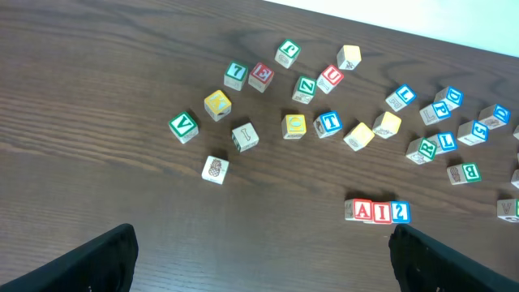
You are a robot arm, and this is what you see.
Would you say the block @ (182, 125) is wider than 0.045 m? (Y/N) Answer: N
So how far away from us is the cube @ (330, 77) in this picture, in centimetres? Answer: The depth is 43.5 cm.
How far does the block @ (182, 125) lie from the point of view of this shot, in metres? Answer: I'd say 0.373 m.
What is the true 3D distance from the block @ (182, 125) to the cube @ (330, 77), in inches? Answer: About 9.8 in apart.
